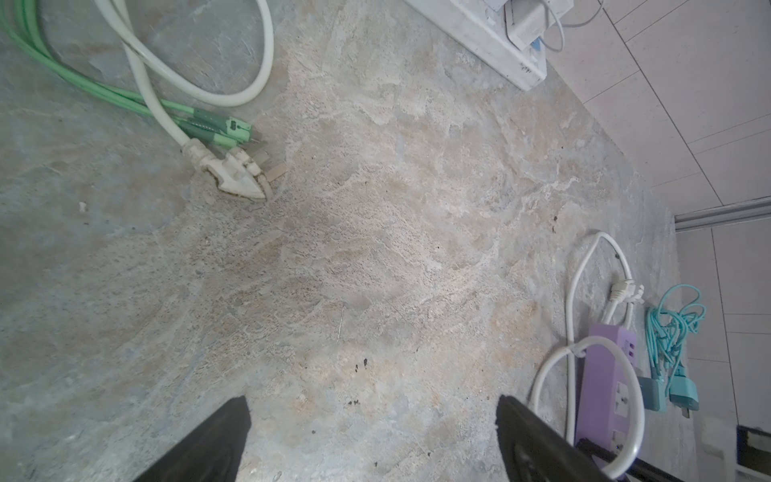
If the photo were flipped upside down, which of the purple power strip at <603, 402> or the white power strip at <528, 17> would end up nearer the top edge?
a. the purple power strip b. the white power strip
a
Moving the purple power strip at <603, 402> which way, left or right, would make it more off-centre in the picture?
a. right b. left
a
